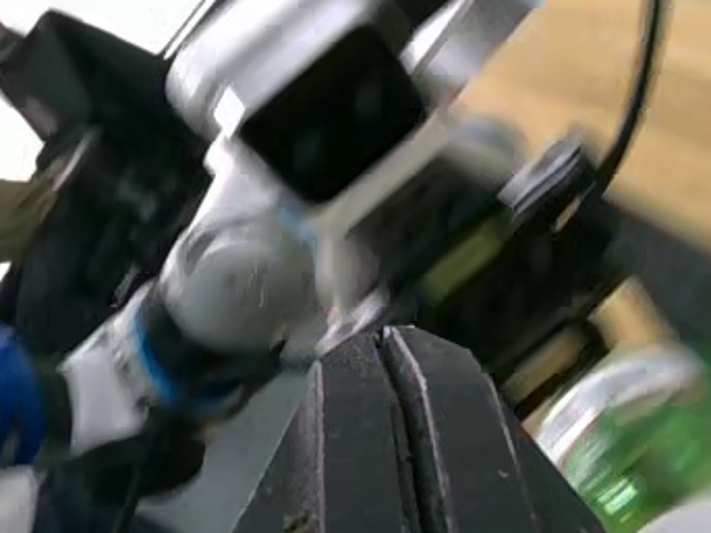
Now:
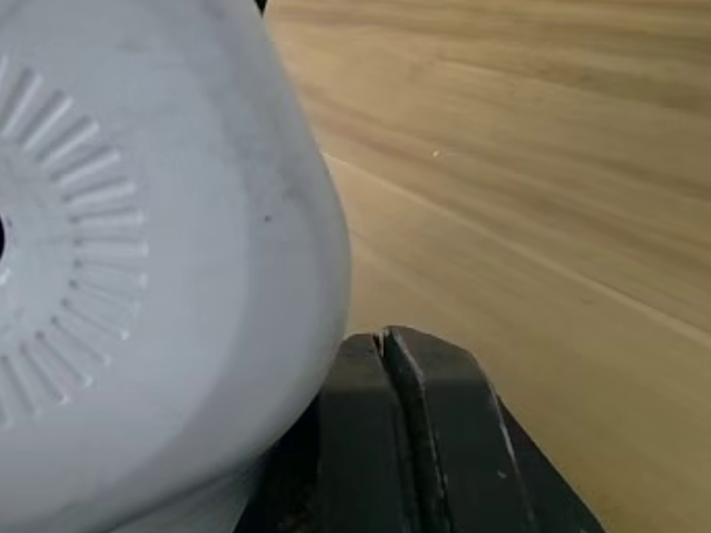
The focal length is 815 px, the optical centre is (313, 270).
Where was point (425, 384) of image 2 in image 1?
on the gripper
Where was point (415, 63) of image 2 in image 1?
[686, 175]
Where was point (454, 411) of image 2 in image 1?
on the gripper
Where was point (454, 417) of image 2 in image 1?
on the gripper
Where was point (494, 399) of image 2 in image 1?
on the gripper
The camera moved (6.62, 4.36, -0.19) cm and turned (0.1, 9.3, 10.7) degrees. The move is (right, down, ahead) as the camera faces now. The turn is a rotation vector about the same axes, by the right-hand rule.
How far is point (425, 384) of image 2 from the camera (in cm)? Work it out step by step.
Match in image 1: it moves with the camera, so can't triangulate
Depth by eye ≈ 7.2 cm
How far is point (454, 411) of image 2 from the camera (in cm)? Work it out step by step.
Match in image 1: it moves with the camera, so can't triangulate
Depth by eye ≈ 6.9 cm
